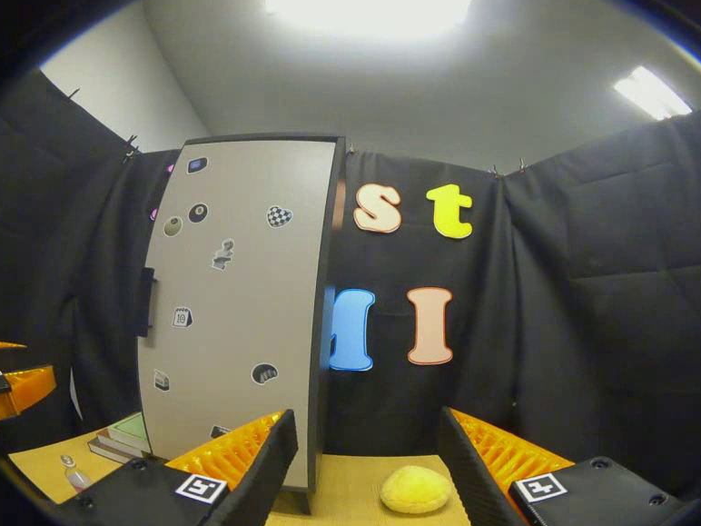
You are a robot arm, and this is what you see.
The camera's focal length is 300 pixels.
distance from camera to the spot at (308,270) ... 53.2 cm
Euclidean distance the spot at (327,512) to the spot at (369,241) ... 104.9 cm
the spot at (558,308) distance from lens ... 74.9 cm
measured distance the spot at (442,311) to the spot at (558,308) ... 43.0 cm
